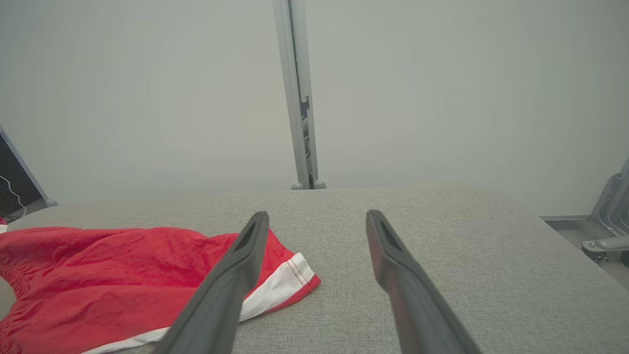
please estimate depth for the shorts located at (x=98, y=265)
The camera sees the shorts located at (x=98, y=265) at a depth of 27.1cm.
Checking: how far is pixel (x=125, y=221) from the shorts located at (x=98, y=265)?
Going straight from pixel (x=125, y=221) to the shorts located at (x=98, y=265) covers 18.4cm.
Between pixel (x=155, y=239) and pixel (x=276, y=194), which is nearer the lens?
For pixel (x=276, y=194) versus pixel (x=155, y=239), closer to the camera is pixel (x=155, y=239).
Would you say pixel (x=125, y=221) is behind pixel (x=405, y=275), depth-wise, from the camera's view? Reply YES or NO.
YES
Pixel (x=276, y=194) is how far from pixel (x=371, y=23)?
distance from pixel (x=371, y=23) to pixel (x=276, y=194) is roughly 48.3cm
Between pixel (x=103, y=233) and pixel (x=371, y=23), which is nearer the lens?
Of the two, pixel (x=371, y=23) and pixel (x=103, y=233), the one nearest the camera is pixel (x=103, y=233).
